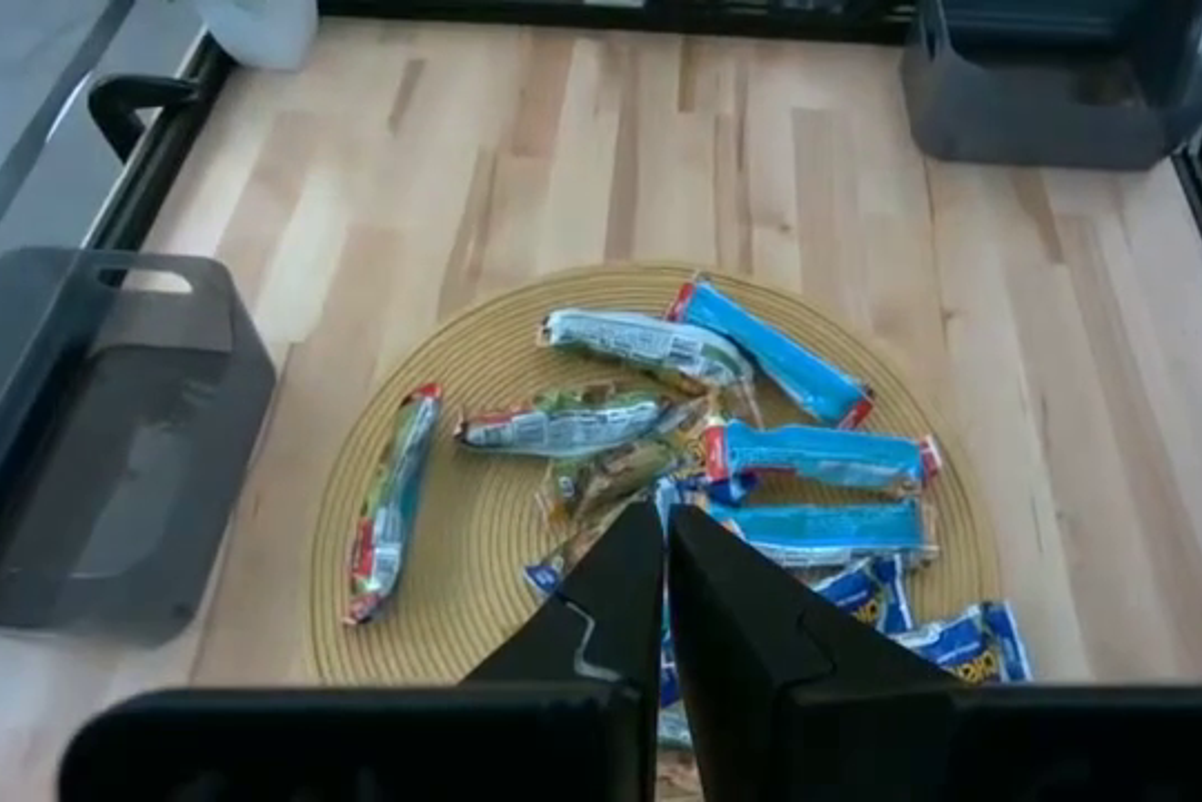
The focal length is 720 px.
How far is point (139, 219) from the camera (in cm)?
49.0
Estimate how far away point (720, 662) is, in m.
0.075
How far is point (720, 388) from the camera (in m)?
0.398
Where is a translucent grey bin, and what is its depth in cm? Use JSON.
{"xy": [72, 408], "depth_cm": 42.6}
